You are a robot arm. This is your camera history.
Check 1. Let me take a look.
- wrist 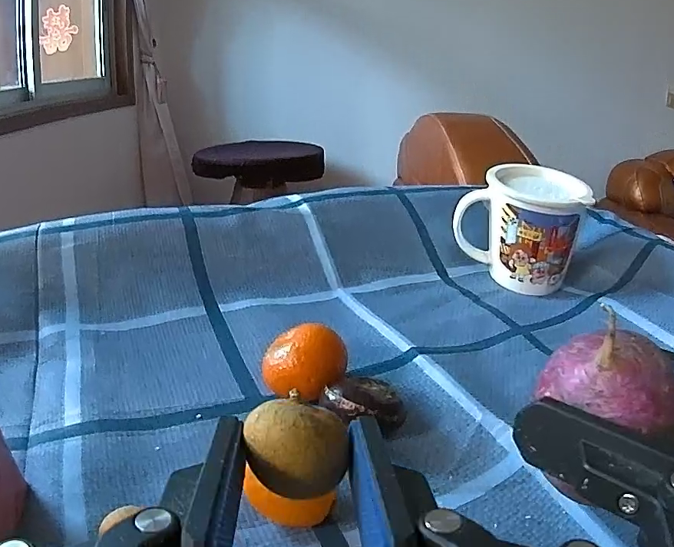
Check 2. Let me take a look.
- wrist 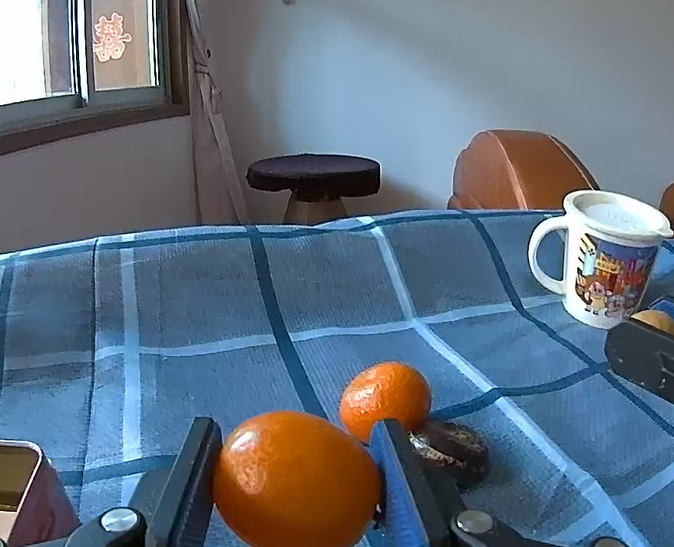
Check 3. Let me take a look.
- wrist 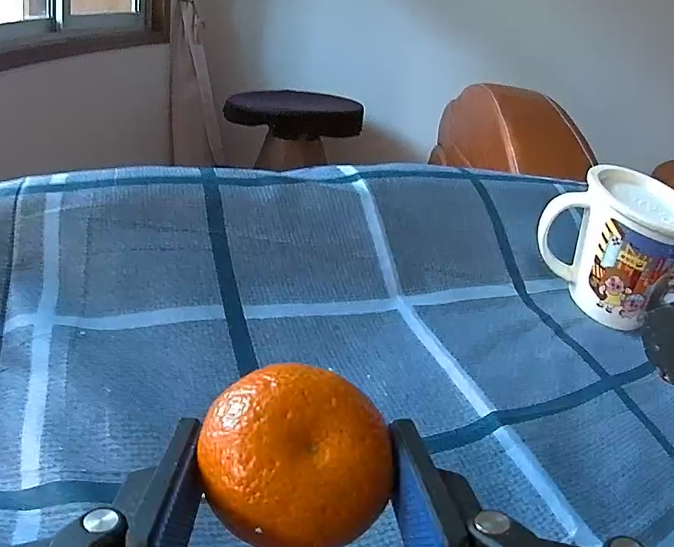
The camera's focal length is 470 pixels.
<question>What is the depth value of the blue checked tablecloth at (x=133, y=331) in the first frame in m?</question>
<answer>0.30 m, roughly.</answer>
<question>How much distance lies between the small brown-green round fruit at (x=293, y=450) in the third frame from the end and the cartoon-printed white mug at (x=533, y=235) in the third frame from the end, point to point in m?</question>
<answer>They're about 0.33 m apart.</answer>
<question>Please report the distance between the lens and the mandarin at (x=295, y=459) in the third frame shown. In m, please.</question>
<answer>About 0.09 m from the camera.</answer>
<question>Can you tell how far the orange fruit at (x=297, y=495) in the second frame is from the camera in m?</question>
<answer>Somewhere near 0.09 m.</answer>
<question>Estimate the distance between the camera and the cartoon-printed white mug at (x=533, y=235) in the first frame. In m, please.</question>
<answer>The camera is 0.37 m from the cartoon-printed white mug at (x=533, y=235) in the first frame.</answer>
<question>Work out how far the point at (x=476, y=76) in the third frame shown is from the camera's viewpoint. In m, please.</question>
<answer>It's roughly 2.18 m from the lens.</answer>
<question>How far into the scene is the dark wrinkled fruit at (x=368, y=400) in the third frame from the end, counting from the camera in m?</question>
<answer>Looks like 0.22 m.</answer>
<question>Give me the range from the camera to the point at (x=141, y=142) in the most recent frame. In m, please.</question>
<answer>The point at (x=141, y=142) in the most recent frame sits about 1.98 m away.</answer>
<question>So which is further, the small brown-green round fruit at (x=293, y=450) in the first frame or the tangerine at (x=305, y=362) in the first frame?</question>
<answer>The farther one is the tangerine.</answer>
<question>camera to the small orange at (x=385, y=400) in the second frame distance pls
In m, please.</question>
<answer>Close to 0.22 m.</answer>
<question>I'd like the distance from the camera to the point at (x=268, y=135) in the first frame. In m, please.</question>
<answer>Roughly 2.51 m from the viewpoint.</answer>
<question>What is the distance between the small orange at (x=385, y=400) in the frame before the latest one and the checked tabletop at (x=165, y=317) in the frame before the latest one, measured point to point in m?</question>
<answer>Around 0.18 m, point to point.</answer>
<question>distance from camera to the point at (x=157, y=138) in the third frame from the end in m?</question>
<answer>Approximately 2.25 m.</answer>
